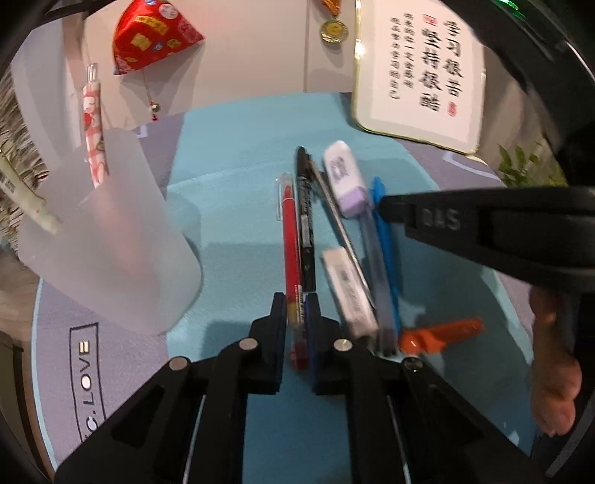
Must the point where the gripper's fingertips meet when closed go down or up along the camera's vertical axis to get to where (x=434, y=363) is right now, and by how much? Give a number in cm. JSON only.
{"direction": "down", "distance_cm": 3.8}

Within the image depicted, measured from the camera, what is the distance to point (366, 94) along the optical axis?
21.7cm

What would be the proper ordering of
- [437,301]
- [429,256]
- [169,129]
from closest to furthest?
1. [437,301]
2. [429,256]
3. [169,129]

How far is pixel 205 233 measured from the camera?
6.09 inches

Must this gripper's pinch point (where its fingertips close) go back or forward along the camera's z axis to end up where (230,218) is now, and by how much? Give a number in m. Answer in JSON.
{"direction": "forward", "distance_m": 0.032}

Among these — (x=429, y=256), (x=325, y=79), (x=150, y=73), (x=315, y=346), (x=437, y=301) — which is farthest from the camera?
(x=325, y=79)

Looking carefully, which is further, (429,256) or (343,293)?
(429,256)

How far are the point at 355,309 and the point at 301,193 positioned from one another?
0.307 ft

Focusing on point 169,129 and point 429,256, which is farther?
point 169,129

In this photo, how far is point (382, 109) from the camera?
0.734ft

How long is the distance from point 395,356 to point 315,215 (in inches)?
4.34

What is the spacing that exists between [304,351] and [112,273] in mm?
98

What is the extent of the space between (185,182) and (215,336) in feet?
0.459

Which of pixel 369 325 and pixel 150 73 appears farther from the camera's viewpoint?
pixel 150 73

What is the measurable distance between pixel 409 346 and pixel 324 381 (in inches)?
2.74

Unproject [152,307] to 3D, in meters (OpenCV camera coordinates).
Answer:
(-0.074, 0.033, 0.095)

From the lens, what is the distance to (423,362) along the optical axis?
6.4 centimetres

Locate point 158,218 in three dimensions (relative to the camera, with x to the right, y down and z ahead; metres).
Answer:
(-0.060, -0.010, 0.084)

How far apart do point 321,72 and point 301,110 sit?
0.299 metres

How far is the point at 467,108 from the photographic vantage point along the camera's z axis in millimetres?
204

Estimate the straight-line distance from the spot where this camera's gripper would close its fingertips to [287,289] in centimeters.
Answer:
1.0

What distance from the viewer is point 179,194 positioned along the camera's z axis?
0.177 metres

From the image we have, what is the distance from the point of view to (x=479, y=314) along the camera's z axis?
0.121 metres

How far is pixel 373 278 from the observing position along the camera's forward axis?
13.2cm

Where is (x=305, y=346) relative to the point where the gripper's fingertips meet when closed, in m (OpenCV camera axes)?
(0.004, 0.019, -0.019)

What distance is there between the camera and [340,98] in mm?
307

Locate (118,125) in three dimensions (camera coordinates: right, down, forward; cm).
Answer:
(-47.0, -30.6, 39.4)
